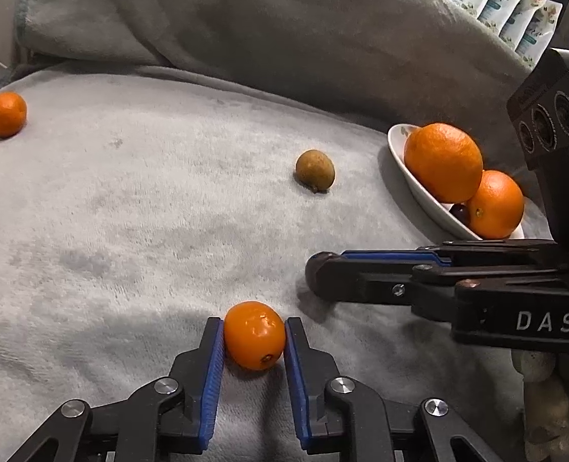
Input: Give me the range from the camera to the brown kiwi-like fruit seen at (315,170). In centimeters, please. A rough figure will do.
Output: The camera is 21 cm from the brown kiwi-like fruit seen at (315,170).
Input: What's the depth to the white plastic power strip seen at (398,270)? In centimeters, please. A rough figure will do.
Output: I can't answer that: there isn't a white plastic power strip in the photo.
Input: From the camera, how far is the spot at pixel (350,301)? In centimeters, please. A rough figure will do.
Output: It's 13 cm away.
Input: Is there a small orange mandarin in view? Write 1 for yes and 0 for no.
Output: 1
